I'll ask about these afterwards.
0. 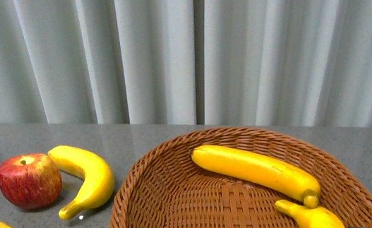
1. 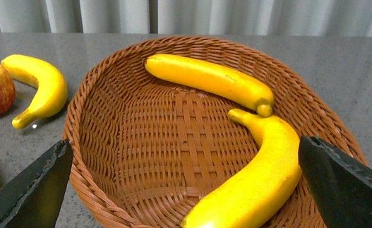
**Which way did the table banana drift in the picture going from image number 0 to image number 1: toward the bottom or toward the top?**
toward the top

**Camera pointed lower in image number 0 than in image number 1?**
no

